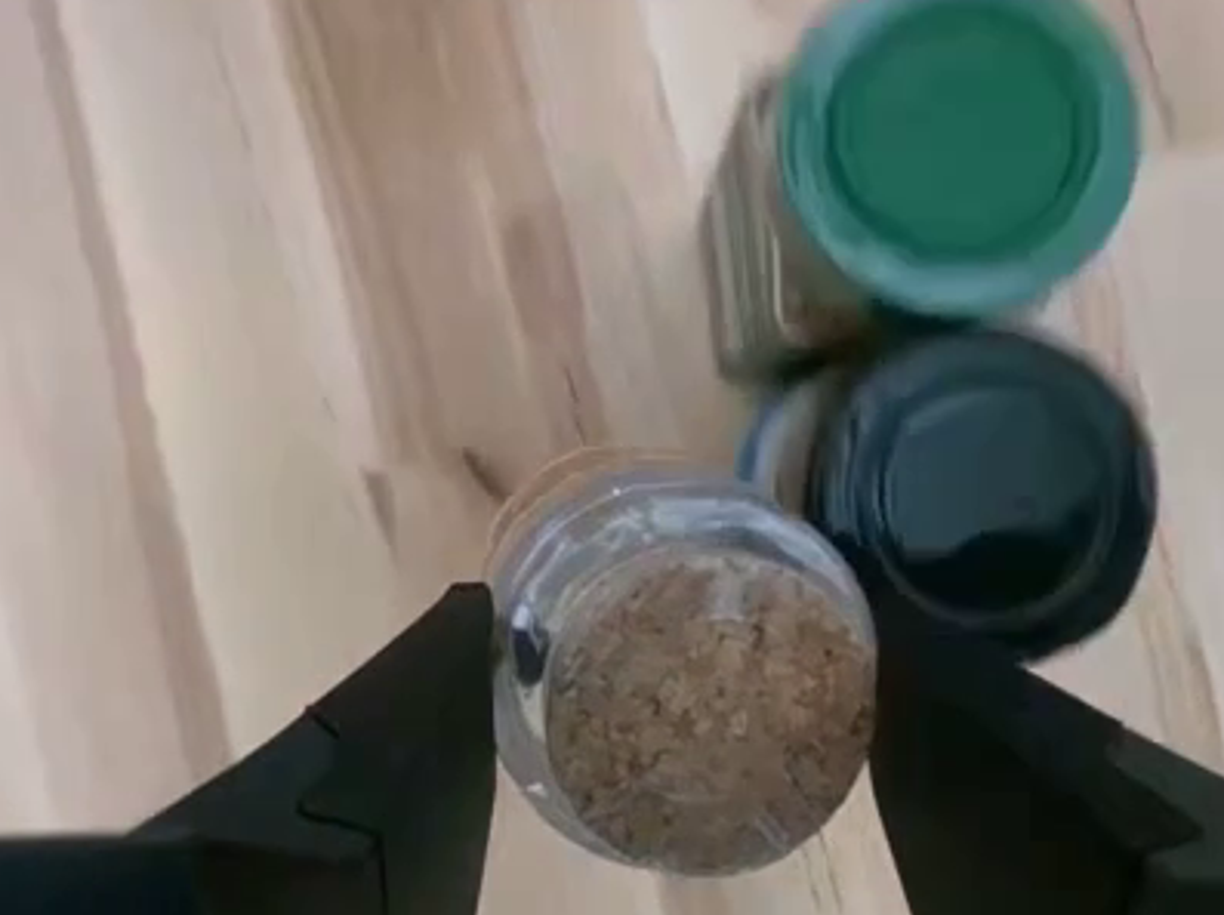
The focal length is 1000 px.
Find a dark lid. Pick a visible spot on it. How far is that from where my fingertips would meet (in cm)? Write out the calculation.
Where the fingertips would meet: pixel (687, 635), depth ≈ 10.9 cm
Dark lid: pixel (978, 485), depth ≈ 12.3 cm
Forward = object depth - fingertip depth = 12.3 - 10.9 = 1.4 cm
Right of the fingertips ≈ 3.7 cm
Down from the fingertips ≈ -1.6 cm
Distance = √(forward² + right² + down²) = √(1.4² + 3.7² + (-1.6)²) = 4.3 cm
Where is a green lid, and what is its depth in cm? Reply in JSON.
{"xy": [957, 127], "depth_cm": 12.2}
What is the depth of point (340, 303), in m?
0.230
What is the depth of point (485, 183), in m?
0.230
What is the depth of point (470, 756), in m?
0.083
